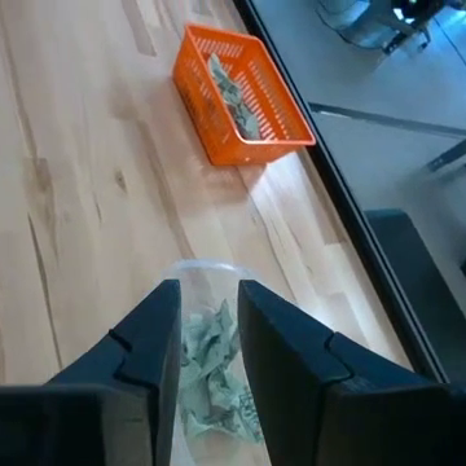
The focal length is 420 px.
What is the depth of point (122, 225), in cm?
34.5
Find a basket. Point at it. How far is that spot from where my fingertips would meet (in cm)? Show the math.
Where the fingertips would meet: at (220, 302), depth ≈ 10.9 cm
Basket: at (240, 49), depth ≈ 49.0 cm
Forward = object depth - fingertip depth = 49.0 - 10.9 = 38.1 cm
Right of the fingertips ≈ 6.0 cm
Down from the fingertips ≈ -22.9 cm
Distance = √(forward² + right² + down²) = √(38.1² + 6.0² + (-22.9)²) = 44.9 cm
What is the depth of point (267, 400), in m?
0.088
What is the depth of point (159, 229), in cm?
36.2
